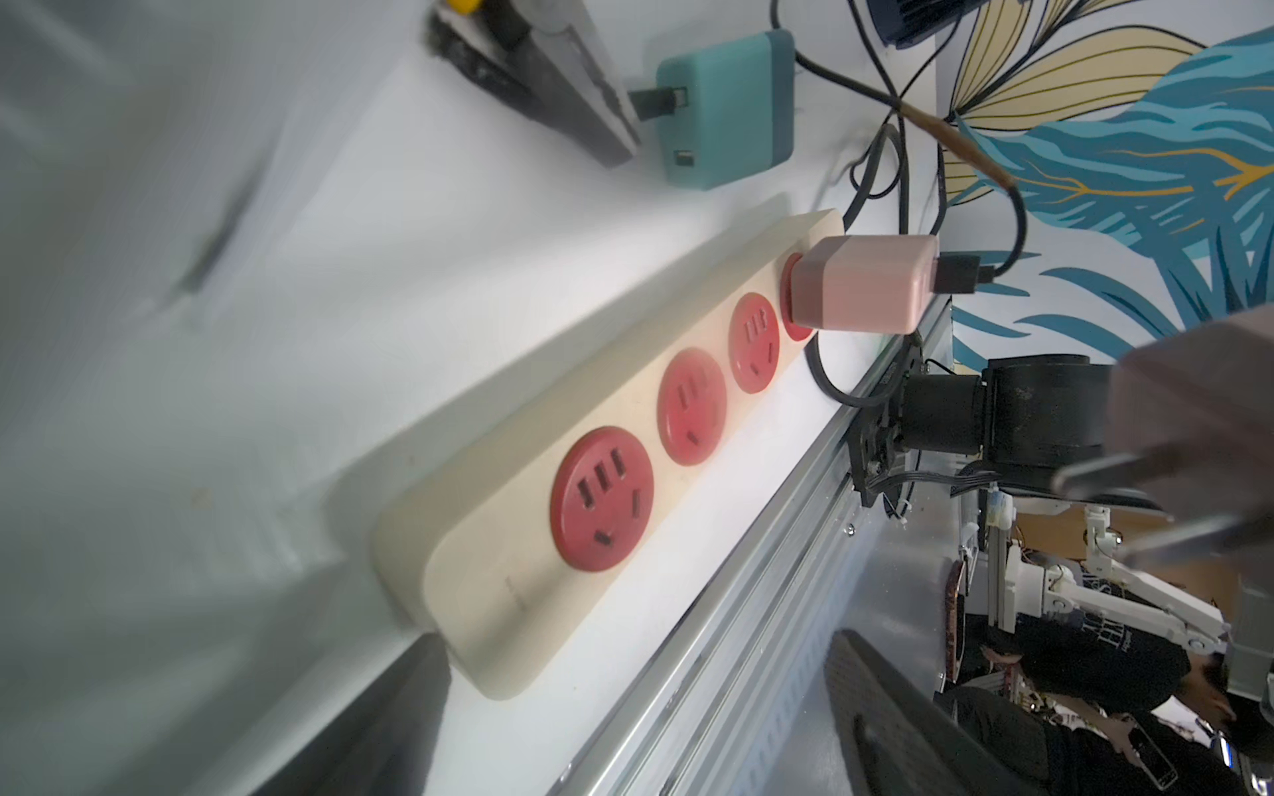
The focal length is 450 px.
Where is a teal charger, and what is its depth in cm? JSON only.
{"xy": [727, 128], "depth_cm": 15.6}
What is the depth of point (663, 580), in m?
0.191
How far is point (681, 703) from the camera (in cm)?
20.4
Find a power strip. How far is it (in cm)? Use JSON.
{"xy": [501, 548], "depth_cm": 10.3}
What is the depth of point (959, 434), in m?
0.355
